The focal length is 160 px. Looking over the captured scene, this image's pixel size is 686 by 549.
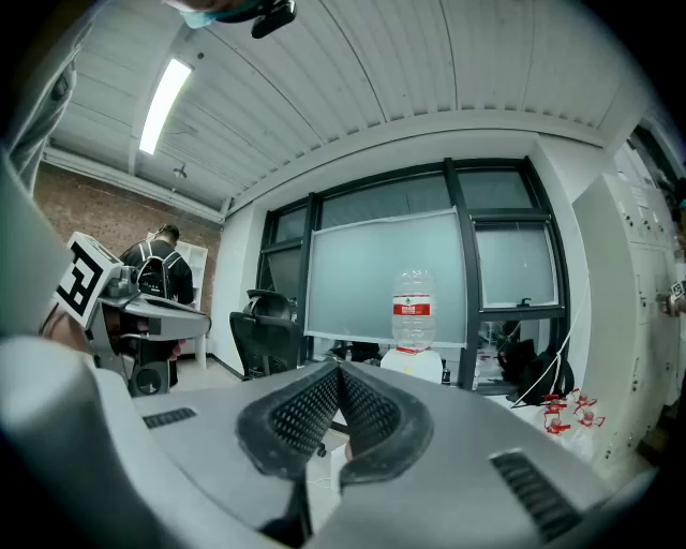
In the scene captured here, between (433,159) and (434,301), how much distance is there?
1.507 metres

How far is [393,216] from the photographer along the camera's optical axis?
5.153 ft

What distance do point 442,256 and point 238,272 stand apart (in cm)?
242.2

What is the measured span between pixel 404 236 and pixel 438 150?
939 millimetres

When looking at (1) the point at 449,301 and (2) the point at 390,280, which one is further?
(2) the point at 390,280

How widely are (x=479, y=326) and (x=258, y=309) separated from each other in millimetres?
1525

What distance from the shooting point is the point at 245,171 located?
5.835 ft

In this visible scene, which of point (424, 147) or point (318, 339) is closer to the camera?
point (424, 147)

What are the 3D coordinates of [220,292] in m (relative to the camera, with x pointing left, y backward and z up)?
(1.974, -2.210, -0.232)

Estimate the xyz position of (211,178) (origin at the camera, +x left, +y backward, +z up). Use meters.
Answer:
(1.943, -1.759, 1.456)

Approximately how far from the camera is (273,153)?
1576 millimetres

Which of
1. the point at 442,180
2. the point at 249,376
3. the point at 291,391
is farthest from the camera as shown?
the point at 442,180

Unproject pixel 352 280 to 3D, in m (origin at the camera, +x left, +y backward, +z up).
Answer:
(-0.080, -1.602, -0.028)

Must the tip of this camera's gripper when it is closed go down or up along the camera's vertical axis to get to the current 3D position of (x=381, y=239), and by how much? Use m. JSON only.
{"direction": "up", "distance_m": 0.422}

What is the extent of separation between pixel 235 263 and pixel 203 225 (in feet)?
3.377

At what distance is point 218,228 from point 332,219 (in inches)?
85.10

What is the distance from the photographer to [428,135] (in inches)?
43.90

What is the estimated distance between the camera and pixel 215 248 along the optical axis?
238.5 cm

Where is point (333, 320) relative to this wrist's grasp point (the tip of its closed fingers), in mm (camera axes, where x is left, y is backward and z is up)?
(98, -1528, -385)

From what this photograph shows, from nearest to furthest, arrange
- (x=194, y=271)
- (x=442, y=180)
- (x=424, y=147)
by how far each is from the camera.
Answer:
(x=424, y=147) < (x=442, y=180) < (x=194, y=271)

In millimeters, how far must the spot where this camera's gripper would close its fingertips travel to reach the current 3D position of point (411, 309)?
722

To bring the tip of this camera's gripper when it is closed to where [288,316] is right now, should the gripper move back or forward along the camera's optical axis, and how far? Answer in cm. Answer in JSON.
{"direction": "forward", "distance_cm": 71.2}

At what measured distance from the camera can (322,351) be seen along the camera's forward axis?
1757 mm

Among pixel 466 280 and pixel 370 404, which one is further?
pixel 466 280

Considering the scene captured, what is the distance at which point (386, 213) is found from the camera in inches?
63.36

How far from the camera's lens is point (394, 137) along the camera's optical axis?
121.0 centimetres

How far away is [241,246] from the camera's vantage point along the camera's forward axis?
2.078m
